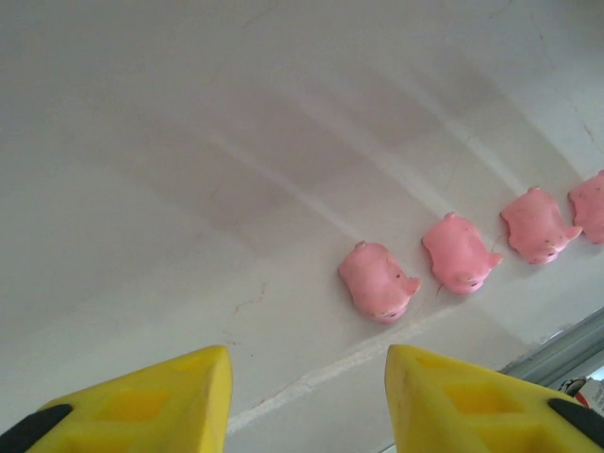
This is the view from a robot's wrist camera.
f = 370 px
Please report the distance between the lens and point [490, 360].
~231 millimeters
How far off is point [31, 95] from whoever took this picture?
~176 millimeters
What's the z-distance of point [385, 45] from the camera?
~229 millimeters
